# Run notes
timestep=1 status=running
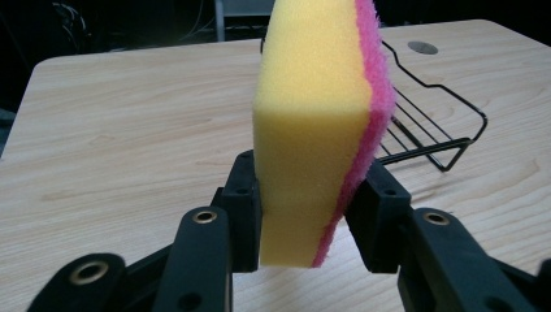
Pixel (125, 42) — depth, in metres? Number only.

1.645

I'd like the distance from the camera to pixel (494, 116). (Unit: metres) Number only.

0.337

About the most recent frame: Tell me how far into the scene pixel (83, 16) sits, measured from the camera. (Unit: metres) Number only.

1.407

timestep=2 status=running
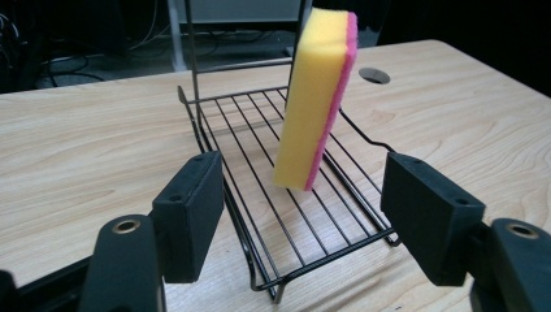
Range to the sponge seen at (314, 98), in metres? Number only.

0.156

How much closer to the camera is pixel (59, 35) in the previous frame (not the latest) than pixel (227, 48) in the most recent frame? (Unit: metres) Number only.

0.684

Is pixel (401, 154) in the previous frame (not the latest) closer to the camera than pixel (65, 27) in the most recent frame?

yes

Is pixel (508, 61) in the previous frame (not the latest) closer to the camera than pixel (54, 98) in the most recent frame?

no

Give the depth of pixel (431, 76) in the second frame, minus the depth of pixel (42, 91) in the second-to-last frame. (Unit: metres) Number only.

0.146

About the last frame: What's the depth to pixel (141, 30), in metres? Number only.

1.586

